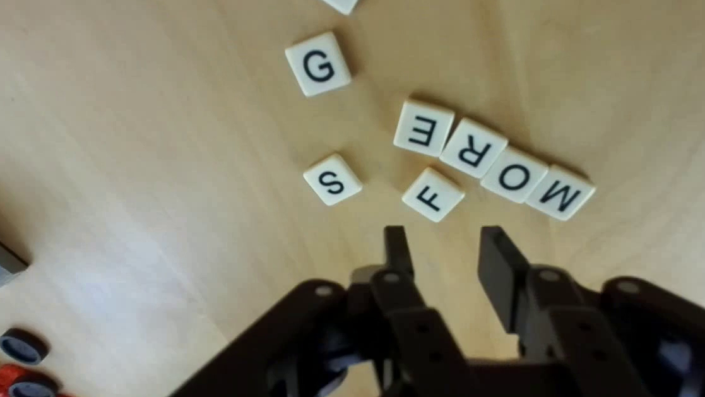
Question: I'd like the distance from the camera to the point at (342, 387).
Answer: 28.4 cm.

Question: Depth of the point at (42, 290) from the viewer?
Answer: 29.1 cm.

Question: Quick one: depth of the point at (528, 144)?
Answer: 16.8 cm.

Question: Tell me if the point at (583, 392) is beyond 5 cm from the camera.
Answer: Yes.

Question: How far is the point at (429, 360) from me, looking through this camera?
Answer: 8.7 cm.

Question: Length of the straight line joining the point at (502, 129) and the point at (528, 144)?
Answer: 1.1 cm.

